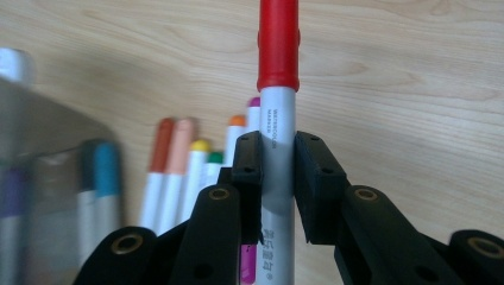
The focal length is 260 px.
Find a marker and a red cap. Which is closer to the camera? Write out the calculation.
Marker: at (165, 127), depth ≈ 21.6 cm
Red cap: at (278, 29), depth ≈ 9.7 cm
Compare the depths: 9.7 < 21.6
Answer: red cap
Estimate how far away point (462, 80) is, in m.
0.18
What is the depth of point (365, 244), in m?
0.06
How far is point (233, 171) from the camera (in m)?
0.08
